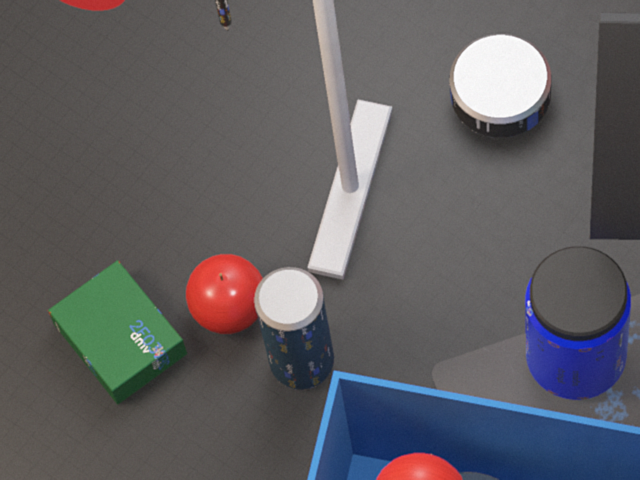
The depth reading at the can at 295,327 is 2.03 m.
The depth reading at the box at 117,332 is 2.15 m.
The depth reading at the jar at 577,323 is 2.01 m.
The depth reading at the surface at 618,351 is 2.07 m.
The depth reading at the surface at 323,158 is 2.24 m.
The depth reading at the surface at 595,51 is 2.26 m.
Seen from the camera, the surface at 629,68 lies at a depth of 1.83 m.
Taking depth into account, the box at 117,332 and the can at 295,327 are 0.19 m apart.
